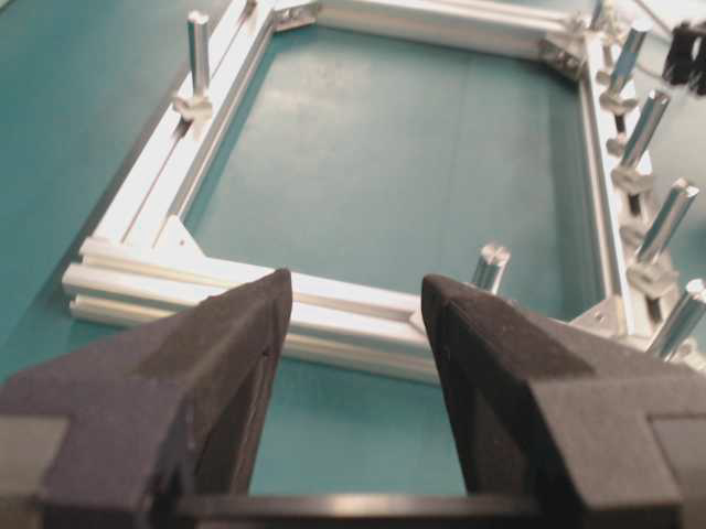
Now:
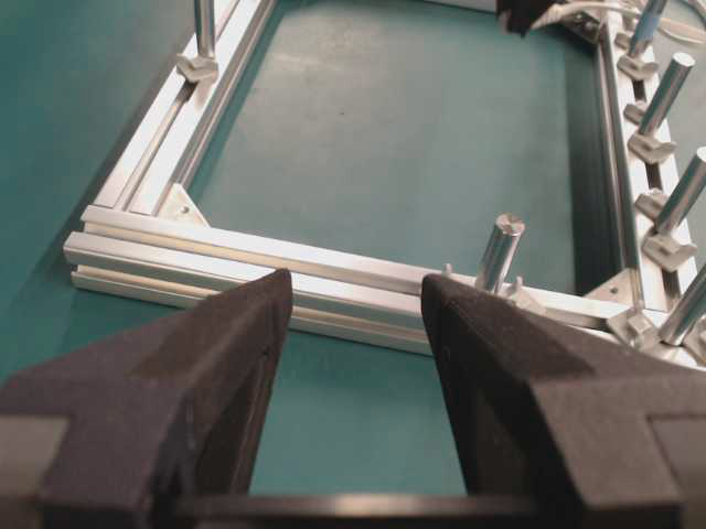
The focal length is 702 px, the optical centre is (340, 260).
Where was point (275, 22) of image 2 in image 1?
[268, 60]
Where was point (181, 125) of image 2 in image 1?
[177, 160]
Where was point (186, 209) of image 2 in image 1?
[183, 242]
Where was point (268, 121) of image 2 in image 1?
[262, 156]
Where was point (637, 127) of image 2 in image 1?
[618, 160]
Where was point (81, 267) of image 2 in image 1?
[79, 298]
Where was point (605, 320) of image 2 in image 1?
hidden
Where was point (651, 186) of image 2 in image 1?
[633, 217]
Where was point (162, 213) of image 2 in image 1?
[159, 245]
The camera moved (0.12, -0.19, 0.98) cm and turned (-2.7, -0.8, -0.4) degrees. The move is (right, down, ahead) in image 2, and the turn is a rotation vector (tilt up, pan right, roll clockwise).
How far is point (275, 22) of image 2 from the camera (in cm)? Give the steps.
Same point in image 1: (268, 60)
Lens distortion: small
Corrected for the turn = (268, 60) rotated by (2.7, 0.8, 0.4) degrees = (278, 24)
Parallax in x = 278 - 275 = 3 px, too small to triangulate
Estimated depth: about 52.0 cm
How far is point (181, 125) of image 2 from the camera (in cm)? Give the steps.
Same point in image 1: (177, 160)
Lens distortion: small
Corrected for the turn = (177, 160) rotated by (2.7, 0.8, 0.4) degrees = (187, 125)
Parallax in x = 187 - 181 = 6 px, too small to triangulate
Estimated depth: about 39.9 cm
